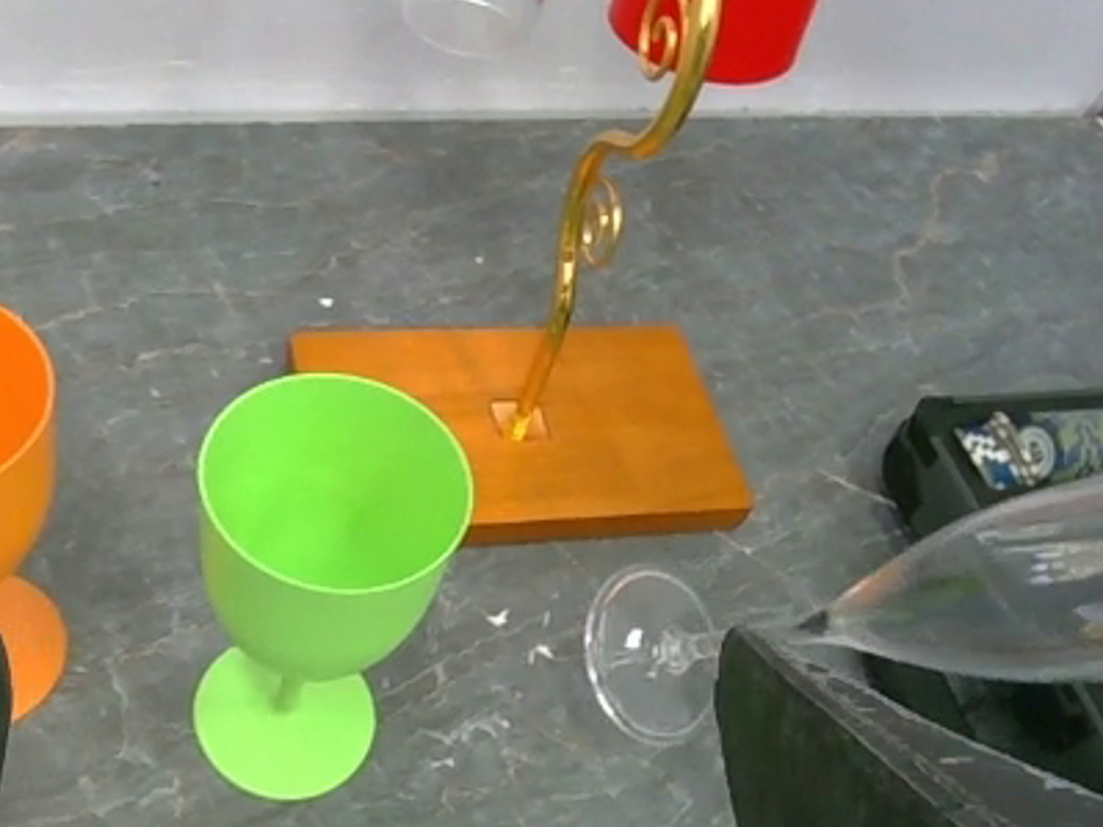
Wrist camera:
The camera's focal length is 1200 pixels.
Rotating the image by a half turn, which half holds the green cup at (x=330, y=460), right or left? right
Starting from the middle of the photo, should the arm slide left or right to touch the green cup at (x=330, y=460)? left
